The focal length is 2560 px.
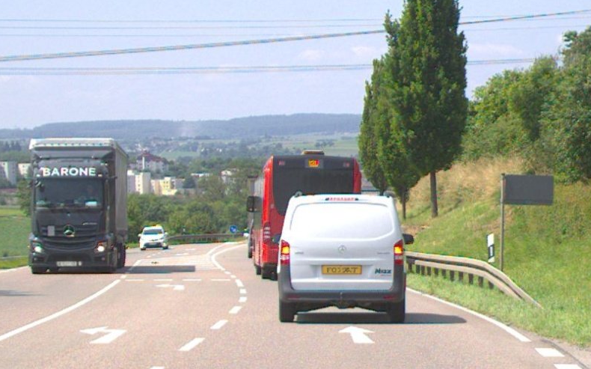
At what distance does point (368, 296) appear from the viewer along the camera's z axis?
36.5 metres

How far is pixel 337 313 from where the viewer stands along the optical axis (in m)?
37.2

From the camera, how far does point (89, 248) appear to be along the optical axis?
76.9 meters

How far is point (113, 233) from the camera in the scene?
76906 mm

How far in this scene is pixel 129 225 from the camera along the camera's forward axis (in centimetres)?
7694

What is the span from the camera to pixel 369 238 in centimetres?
3643

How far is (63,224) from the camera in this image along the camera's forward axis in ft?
252

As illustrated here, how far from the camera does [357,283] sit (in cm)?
3641

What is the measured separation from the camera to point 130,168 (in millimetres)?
77968
